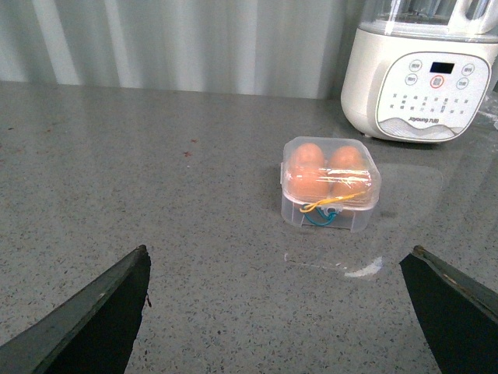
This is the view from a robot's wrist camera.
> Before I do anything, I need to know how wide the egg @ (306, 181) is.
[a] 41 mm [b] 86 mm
a
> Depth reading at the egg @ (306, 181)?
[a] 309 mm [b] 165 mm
a
